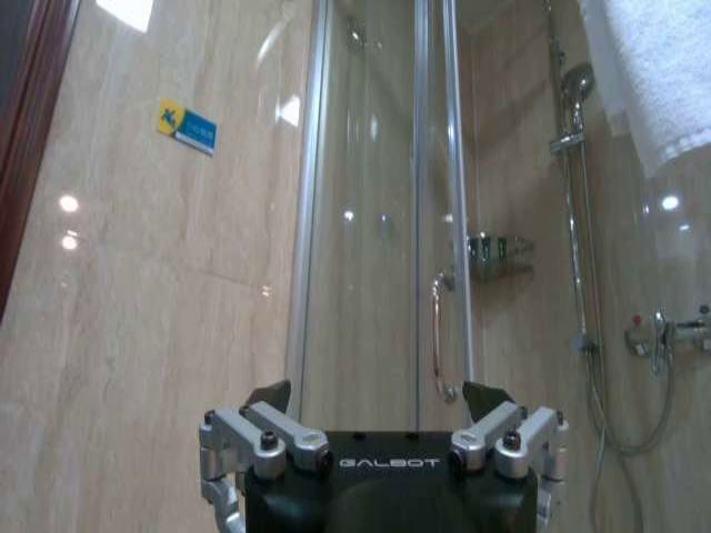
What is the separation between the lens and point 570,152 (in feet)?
4.267

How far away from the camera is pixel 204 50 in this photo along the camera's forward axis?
2.846ft

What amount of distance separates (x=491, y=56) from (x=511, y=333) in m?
0.981

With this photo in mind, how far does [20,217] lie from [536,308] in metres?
1.407

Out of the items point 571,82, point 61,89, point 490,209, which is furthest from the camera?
point 490,209

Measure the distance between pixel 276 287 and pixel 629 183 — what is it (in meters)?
1.130

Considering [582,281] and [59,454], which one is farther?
[582,281]

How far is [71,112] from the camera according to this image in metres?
0.678

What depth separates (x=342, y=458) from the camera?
12.9 centimetres

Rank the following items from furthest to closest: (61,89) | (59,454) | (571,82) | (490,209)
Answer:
(490,209), (571,82), (61,89), (59,454)

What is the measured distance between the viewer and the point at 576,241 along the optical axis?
1.224 metres

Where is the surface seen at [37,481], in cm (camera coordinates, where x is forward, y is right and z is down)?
(57.0, -51.1, 25.0)

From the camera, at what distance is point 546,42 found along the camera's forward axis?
1.463 m

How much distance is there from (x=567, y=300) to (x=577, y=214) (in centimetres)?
22.7

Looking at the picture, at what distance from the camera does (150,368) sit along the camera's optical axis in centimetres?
68.9

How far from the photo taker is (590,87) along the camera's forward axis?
129.4cm

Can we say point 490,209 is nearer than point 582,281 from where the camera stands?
No

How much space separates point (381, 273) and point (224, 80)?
0.548m

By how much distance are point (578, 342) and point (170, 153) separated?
1.241 meters

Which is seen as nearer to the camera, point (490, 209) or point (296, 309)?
point (296, 309)

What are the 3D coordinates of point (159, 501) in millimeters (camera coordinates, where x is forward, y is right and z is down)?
(662, -370, 319)

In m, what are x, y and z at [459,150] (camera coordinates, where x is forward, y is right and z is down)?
(0.643, 0.178, -0.162)

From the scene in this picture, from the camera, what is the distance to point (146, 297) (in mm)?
705
